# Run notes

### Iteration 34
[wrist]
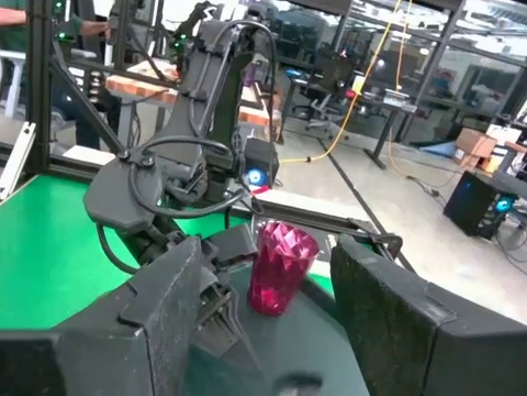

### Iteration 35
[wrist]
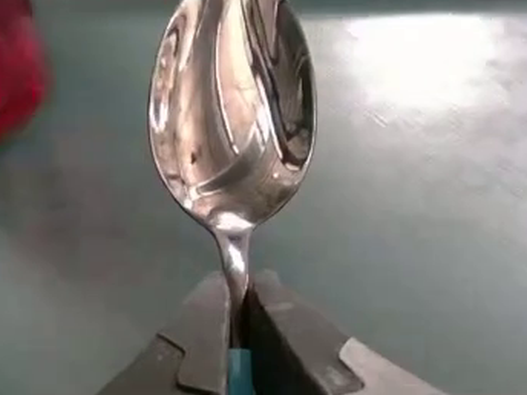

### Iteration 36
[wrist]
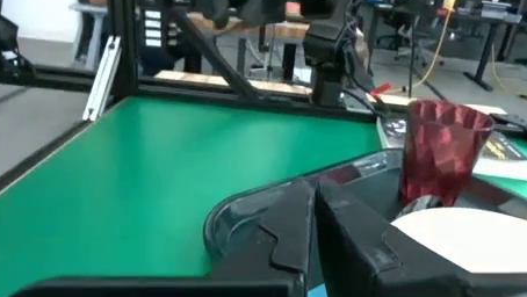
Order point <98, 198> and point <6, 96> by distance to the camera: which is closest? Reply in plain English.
Point <98, 198> is closer.
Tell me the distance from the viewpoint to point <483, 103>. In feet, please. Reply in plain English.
The camera is 10 ft from point <483, 103>.
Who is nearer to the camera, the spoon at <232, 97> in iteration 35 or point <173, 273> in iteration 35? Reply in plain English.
The spoon at <232, 97> in iteration 35.
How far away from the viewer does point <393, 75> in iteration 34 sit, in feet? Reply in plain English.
Estimated at 14 ft.
